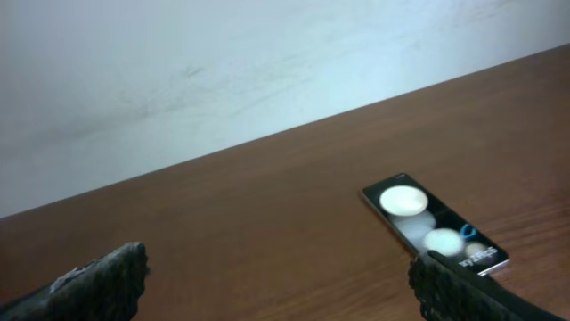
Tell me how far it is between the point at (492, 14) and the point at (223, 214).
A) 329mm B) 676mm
B

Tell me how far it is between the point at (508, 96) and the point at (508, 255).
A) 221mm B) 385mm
B

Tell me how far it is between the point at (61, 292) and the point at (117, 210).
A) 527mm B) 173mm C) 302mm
A

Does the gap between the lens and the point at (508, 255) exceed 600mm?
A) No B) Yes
A

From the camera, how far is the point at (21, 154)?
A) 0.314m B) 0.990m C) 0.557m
C

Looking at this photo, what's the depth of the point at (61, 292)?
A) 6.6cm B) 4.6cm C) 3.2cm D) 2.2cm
A

